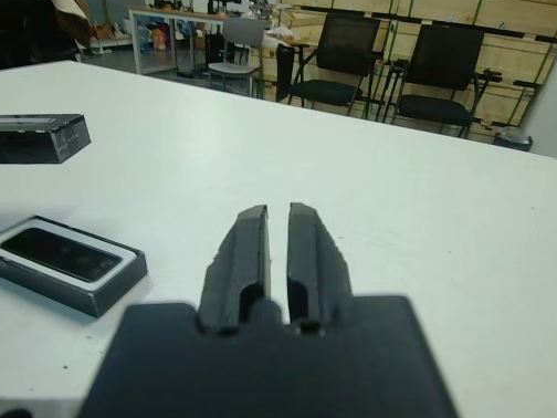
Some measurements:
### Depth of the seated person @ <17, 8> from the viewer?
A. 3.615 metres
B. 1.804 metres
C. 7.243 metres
B

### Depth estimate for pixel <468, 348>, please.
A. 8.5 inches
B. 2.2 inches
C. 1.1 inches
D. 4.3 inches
A

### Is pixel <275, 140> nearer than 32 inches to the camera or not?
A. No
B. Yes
B

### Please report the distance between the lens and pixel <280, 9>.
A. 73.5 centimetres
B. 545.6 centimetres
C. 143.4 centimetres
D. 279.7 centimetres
D

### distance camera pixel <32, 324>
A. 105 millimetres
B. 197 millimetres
B

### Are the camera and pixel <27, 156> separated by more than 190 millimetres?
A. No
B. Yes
B

